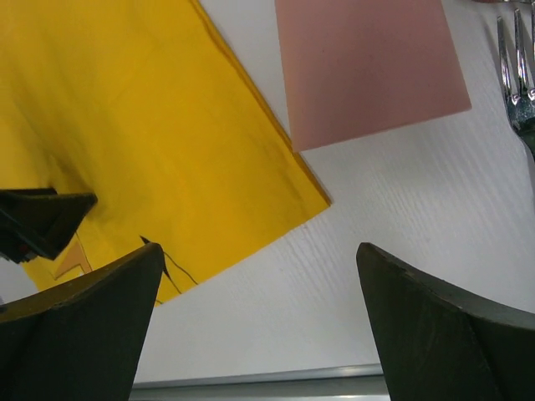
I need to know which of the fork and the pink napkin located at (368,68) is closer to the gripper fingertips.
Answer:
The pink napkin.
